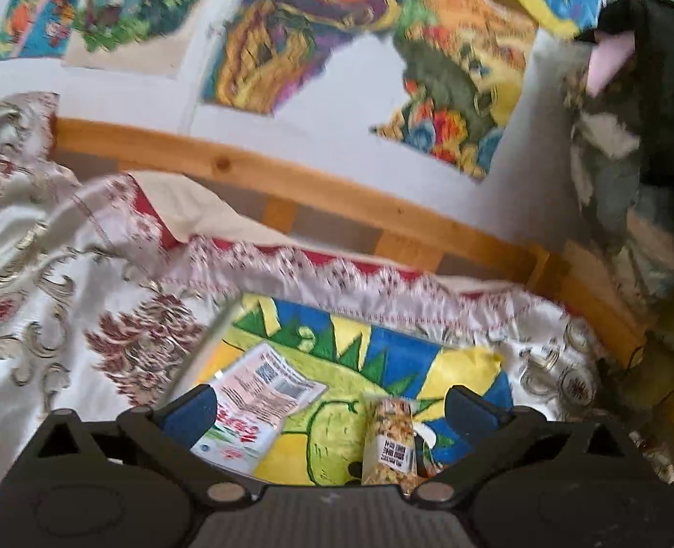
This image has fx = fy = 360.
Question: What's the range from the camera to the surface at 69,103?
Answer: The camera is 0.469 meters from the surface at 69,103.

Question: depth of the surface at 356,429
Answer: 0.337 meters, roughly.

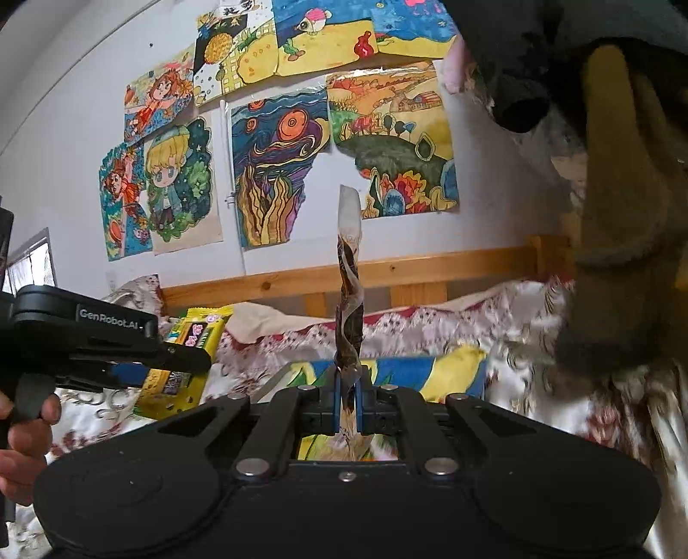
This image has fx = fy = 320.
Question: What's the range from the camera to the surface at 155,229?
Answer: The camera is 0.812 meters from the surface at 155,229.

Question: depth of the surface at 339,85
Answer: 0.641 meters, roughly.

